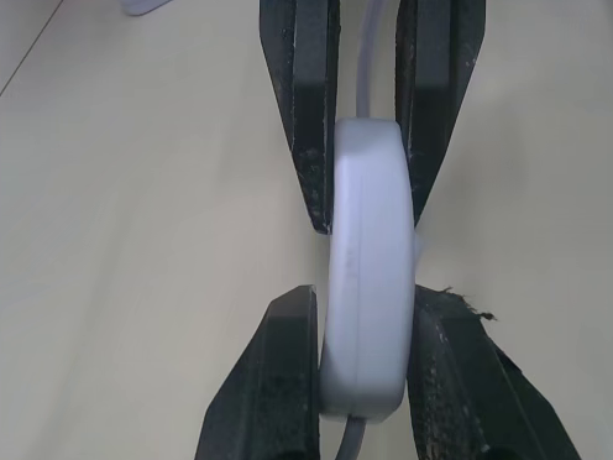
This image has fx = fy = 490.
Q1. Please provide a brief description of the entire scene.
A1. A smooth, elongated white object with a cord extending from each end is positioned between dark gripper fingers. One pair of fingers reaches in from the top of the view and another from the bottom. A plain, pale surface fills the background.

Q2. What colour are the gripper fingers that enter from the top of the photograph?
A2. Black or very dark grey

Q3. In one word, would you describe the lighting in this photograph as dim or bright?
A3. Dim

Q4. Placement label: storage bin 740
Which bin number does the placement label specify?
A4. The placement label specifies bin number 740.

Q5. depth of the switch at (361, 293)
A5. 7.7 cm

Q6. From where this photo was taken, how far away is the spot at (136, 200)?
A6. 21.3 cm

